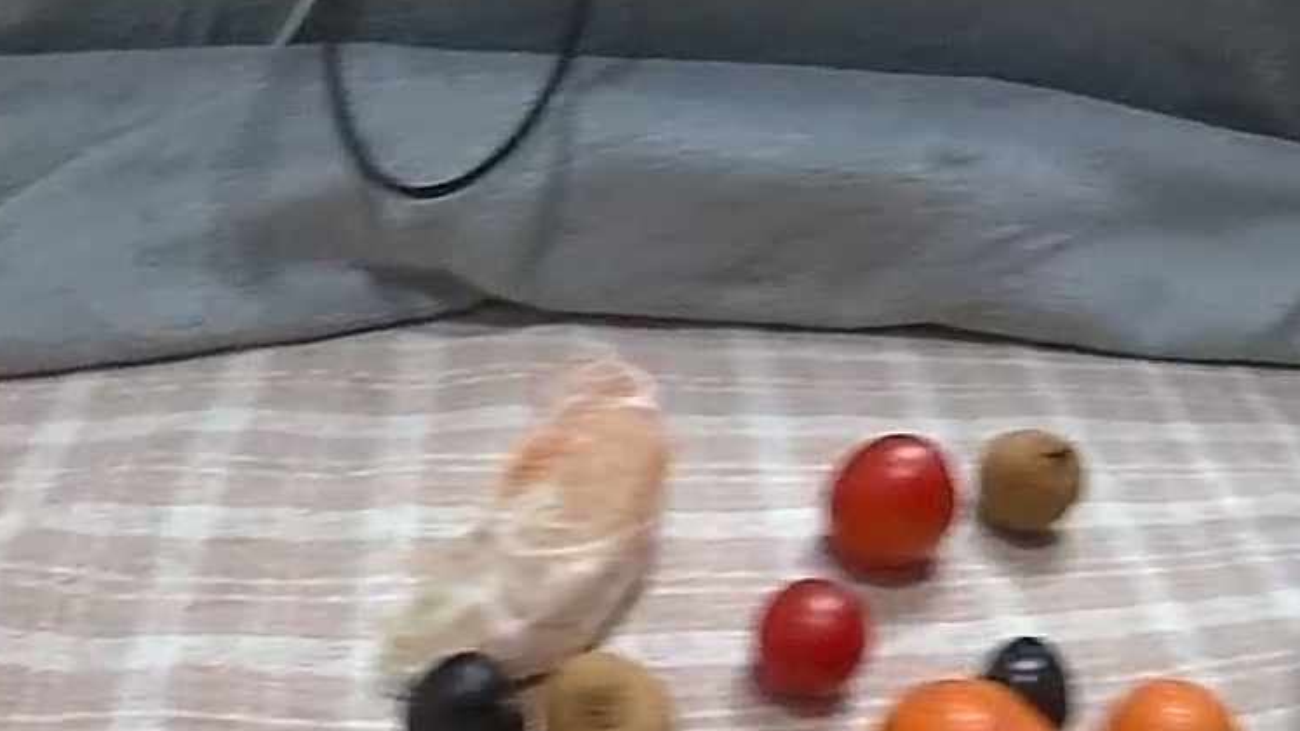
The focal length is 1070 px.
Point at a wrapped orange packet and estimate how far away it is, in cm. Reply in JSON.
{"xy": [556, 538], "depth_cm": 21.8}
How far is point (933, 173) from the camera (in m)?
0.310
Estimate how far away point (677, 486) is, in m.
0.269
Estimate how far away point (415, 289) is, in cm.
29.6
